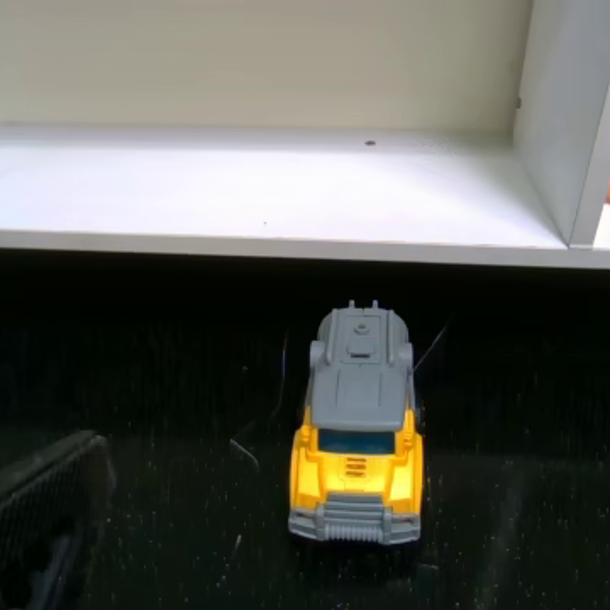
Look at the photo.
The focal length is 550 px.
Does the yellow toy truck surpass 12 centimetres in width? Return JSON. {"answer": false}
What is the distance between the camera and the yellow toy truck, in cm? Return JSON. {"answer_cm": 23.1}
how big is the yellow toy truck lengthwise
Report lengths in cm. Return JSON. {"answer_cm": 10.8}
